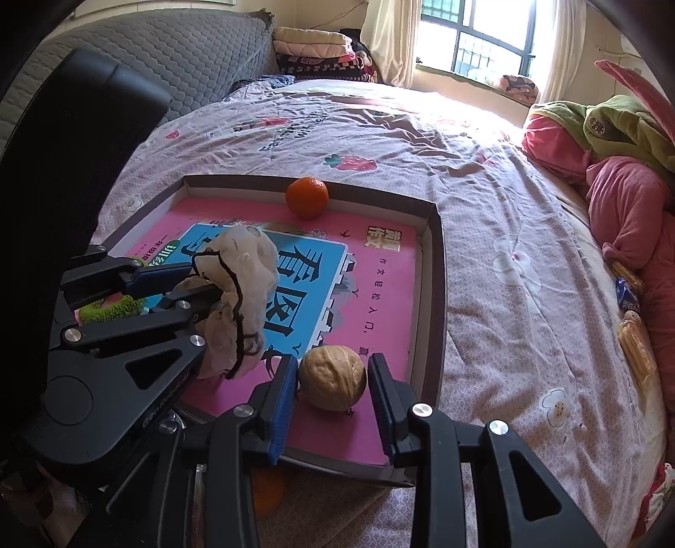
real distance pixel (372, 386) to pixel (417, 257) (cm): 13.7
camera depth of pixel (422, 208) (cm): 22.5
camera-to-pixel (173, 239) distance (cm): 22.5
